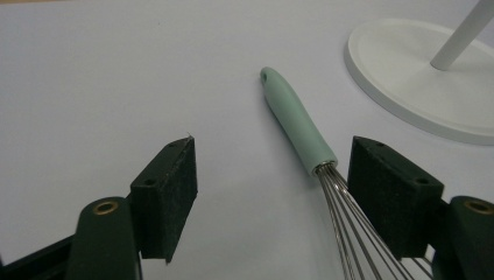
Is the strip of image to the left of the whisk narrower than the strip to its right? No
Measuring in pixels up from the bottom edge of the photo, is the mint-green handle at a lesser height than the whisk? No
